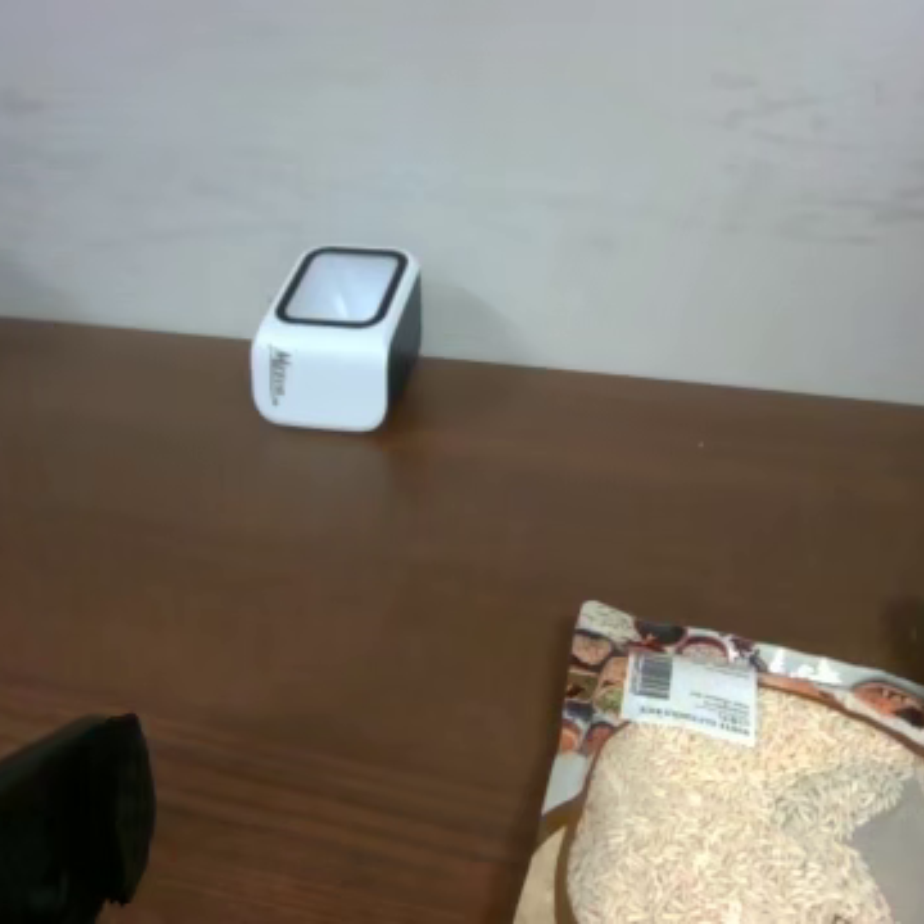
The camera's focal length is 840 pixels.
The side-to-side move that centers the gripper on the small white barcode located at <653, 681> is 0.041 metres to the right.
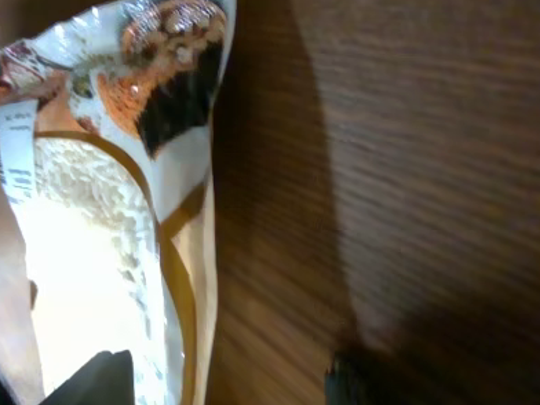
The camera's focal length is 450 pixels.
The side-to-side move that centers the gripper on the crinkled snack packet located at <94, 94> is 0.032 metres to the left.
